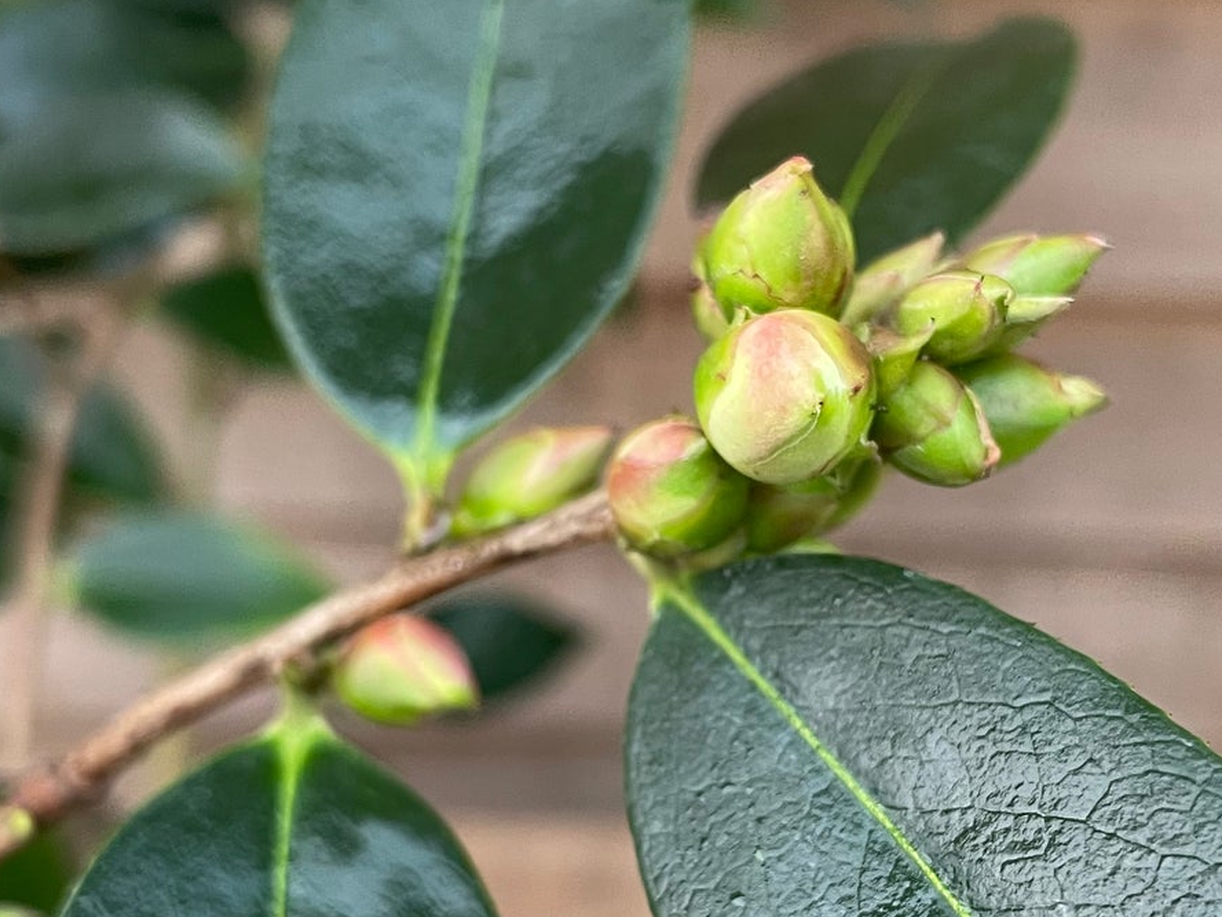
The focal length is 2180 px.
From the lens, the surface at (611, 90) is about 6in away.
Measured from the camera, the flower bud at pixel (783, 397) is 5in away.
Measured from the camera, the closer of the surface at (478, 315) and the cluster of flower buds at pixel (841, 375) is the cluster of flower buds at pixel (841, 375).
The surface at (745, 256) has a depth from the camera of 5in.
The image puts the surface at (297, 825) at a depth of 6in.
